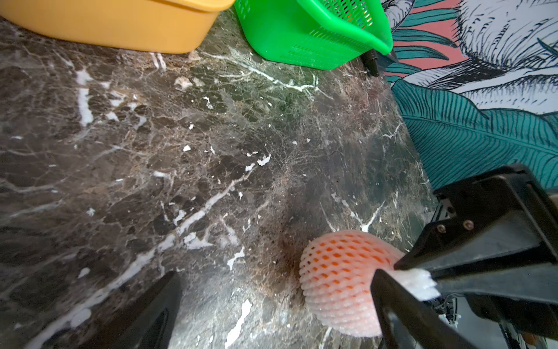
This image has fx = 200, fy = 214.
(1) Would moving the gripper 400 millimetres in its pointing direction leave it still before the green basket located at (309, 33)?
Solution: No.
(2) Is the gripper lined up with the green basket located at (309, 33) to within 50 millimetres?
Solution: No.
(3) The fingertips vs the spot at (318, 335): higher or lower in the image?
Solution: The fingertips are higher in the image.
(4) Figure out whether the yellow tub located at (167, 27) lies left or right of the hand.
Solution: For the yellow tub located at (167, 27), it's left.
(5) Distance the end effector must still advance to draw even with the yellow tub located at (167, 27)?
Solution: Around 104 millimetres forward.
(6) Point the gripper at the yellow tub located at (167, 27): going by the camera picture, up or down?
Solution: Up.
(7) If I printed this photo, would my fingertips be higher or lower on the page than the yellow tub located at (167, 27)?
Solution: The fingertips are lower in the photo.
